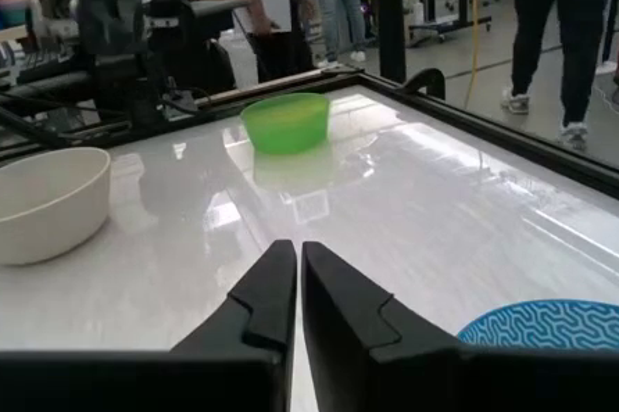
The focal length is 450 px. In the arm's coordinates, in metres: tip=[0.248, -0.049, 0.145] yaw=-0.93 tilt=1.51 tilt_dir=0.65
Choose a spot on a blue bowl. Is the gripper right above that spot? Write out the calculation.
Blue bowl: at (573, 323)
Where the gripper would land: below the image
Gap right in the image ≈ 0.119 m
Gap up in the image ≈ 0.064 m
Image right, in the arm's axes = (cos(yaw), sin(yaw)) = (cos(-0.93), sin(-0.93)) = (0.598, -0.802)
Image up, in the arm's axes = (-sin(yaw), cos(yaw)) = (0.802, 0.598)
Move = gap right * image right + gap up * image up = 0.119 * (0.598, -0.802) + 0.064 * (0.802, 0.598) = (0.122, -0.057) m
Target = tip + move = (0.248, -0.049) + (0.122, -0.057) = (0.370, -0.106) m
Length of the move = sqrt(0.122^2 + (-0.057)^2) = 0.135 m
Lined up (within 0.02 m)? 0.135 >= 0.02, so no
